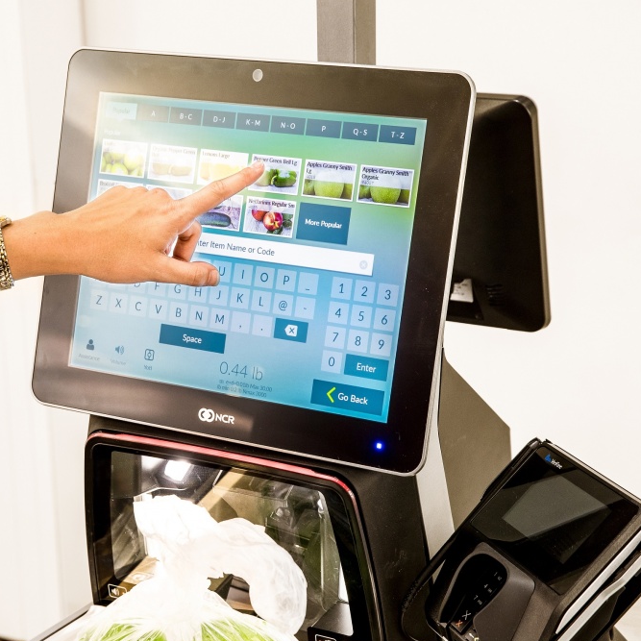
Prompt: Okay, and how long is the scanner glass at (226, 504) (meters)?
Response: Best guess, 0.20 metres.

